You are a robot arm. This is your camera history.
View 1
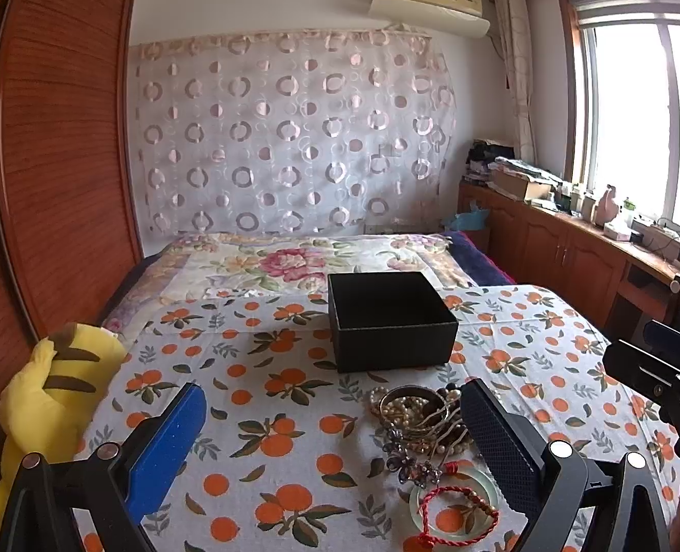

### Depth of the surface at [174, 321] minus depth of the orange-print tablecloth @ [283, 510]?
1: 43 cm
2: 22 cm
2

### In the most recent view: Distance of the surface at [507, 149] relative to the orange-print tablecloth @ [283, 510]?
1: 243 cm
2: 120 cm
1

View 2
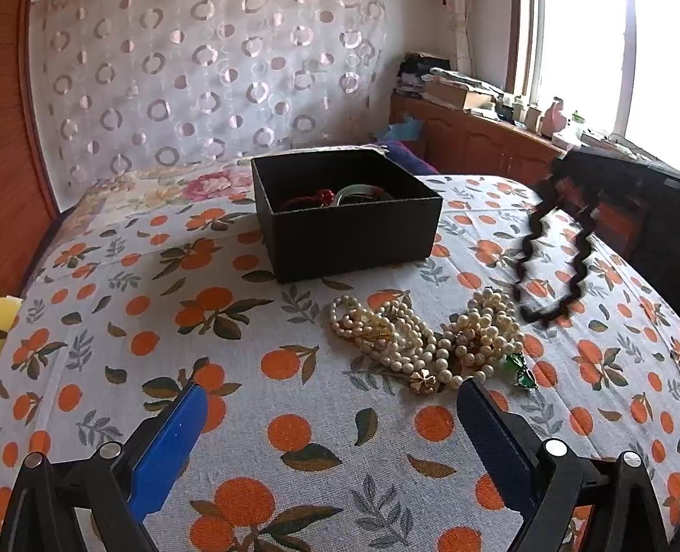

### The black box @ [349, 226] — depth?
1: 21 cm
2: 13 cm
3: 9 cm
1

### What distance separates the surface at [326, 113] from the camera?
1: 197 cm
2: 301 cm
1

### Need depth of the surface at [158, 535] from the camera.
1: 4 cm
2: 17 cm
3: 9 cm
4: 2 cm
3

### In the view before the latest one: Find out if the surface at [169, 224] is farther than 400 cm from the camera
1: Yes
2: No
2

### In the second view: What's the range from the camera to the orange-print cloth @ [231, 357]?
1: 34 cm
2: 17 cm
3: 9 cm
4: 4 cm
2

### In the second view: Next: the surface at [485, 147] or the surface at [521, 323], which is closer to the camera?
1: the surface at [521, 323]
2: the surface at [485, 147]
1

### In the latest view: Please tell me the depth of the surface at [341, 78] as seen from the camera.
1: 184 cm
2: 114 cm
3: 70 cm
1

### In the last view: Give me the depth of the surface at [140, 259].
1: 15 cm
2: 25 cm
2

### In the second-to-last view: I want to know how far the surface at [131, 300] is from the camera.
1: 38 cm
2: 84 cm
2

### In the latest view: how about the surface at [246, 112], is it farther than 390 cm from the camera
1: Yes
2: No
2

